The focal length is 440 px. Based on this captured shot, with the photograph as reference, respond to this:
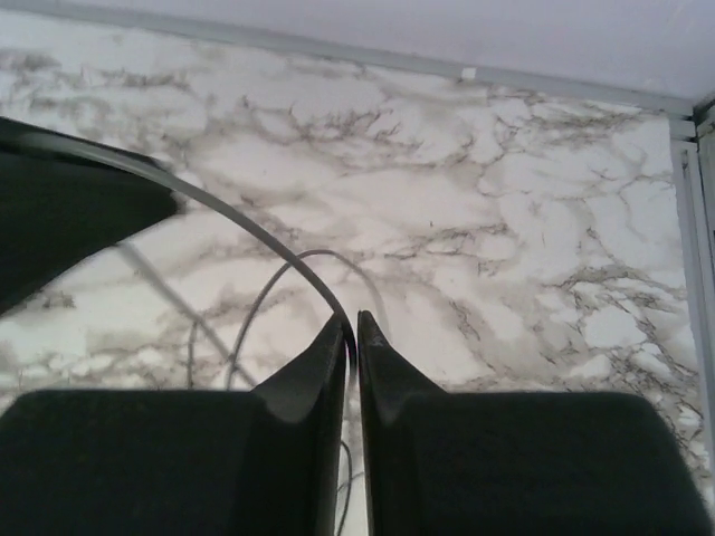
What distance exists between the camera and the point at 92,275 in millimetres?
395

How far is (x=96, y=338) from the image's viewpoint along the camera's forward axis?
1.232 ft

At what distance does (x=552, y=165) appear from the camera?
1.494 ft

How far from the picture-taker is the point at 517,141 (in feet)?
1.522

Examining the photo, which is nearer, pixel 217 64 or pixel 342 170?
pixel 342 170

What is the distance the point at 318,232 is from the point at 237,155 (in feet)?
0.392

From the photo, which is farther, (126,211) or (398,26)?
(398,26)

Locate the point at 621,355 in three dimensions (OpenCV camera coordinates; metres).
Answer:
(0.236, 0.077, 0.392)

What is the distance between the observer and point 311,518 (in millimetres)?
71

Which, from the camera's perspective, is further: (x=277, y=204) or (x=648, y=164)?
(x=648, y=164)

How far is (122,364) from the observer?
369mm

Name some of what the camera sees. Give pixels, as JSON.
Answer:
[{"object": "strip", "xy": [258, 229]}]

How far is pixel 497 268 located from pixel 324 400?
36.1 cm

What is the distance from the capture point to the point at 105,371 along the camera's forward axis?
14.45 inches

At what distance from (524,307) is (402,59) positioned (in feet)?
1.009

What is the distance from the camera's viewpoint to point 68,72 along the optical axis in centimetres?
46.8

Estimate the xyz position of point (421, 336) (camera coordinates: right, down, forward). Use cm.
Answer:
(5.5, 5.9, 39.0)

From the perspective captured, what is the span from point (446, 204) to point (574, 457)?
0.418 metres
